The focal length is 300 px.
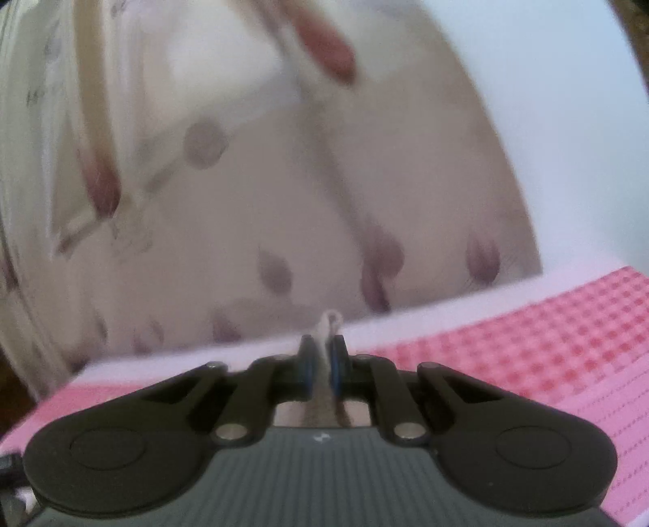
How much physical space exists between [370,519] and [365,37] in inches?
17.71

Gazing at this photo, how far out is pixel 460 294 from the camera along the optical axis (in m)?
0.405

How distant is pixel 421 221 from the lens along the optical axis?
37.4cm

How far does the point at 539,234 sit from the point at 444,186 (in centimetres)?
17.6

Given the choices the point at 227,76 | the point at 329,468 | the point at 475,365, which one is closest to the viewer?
the point at 329,468

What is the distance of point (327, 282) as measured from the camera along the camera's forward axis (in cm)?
45.2

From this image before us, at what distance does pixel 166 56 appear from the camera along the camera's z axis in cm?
37.0

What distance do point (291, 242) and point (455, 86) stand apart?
324mm

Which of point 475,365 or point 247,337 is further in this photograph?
point 247,337

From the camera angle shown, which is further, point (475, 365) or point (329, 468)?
point (475, 365)

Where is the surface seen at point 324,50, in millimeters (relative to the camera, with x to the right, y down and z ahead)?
(5, -264, 303)

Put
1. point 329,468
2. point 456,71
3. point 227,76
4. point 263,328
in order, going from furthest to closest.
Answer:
point 263,328 > point 227,76 > point 456,71 > point 329,468

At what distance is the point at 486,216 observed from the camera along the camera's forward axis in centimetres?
37.2

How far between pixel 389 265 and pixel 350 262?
6.5 cm

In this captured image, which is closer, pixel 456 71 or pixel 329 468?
pixel 329 468

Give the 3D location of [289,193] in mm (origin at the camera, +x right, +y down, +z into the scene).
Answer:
(-44, -101, 419)

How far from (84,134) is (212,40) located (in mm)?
269

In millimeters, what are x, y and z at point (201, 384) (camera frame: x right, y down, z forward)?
(-32, 32, 72)

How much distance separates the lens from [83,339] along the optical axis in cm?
59.3

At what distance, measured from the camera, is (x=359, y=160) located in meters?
0.343

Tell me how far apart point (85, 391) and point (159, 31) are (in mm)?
722

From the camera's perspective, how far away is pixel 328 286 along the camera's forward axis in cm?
45.3

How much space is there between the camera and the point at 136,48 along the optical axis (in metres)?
0.361
